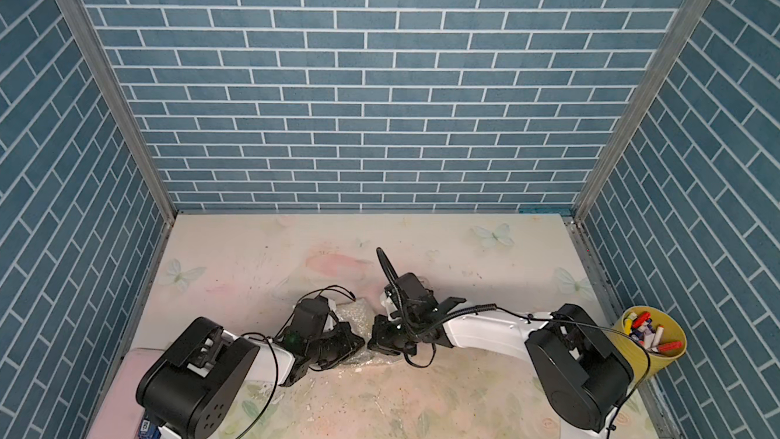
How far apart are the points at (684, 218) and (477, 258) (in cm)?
44.9
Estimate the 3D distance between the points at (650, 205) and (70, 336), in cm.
126.4
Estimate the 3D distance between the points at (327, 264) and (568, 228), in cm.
69.7
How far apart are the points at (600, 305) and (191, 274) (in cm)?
102.4
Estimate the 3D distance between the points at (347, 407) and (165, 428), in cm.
42.9
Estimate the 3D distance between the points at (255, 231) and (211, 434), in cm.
75.8
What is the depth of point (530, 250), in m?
1.17
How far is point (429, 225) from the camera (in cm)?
121.9
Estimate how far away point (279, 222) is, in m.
1.21
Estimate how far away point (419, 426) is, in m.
0.86
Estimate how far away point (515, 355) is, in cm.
58.2
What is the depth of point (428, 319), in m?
0.71
